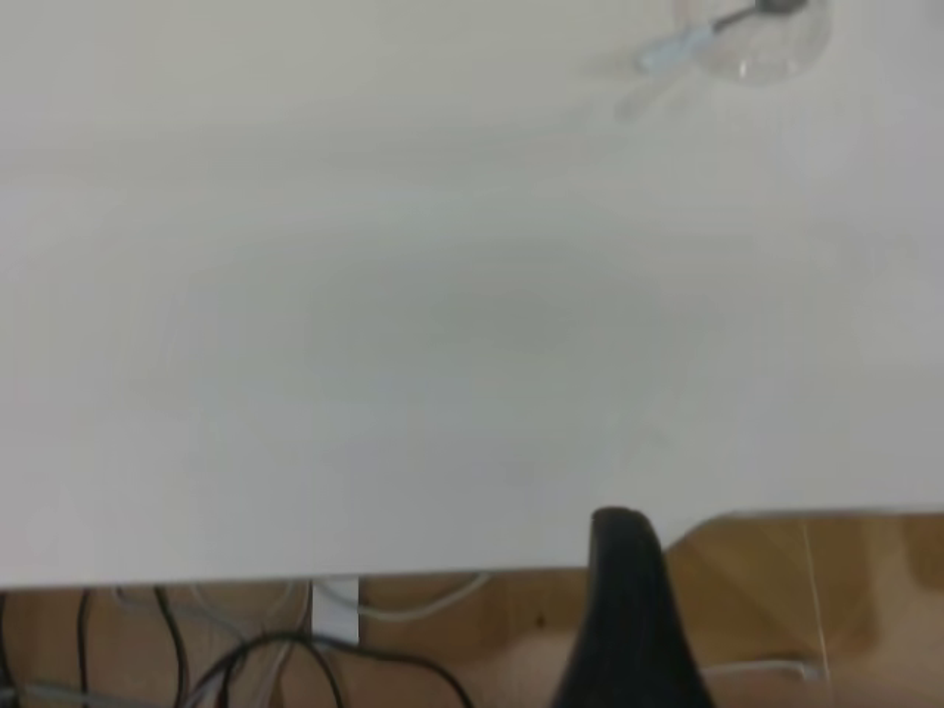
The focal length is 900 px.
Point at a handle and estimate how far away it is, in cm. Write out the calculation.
Position in the image: (664, 55)
Endpoints: (639, 65), (716, 31)
Apparent span = √((716 - 639)² + (65 - 31)²) = 84 px
Real span ≈ 5.1 cm
Depth = focal length · real span / apparent span = 900 · 5.1 / 84 = 54.6 cm
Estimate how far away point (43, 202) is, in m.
0.511
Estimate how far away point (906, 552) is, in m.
1.341
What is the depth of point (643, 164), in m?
0.512
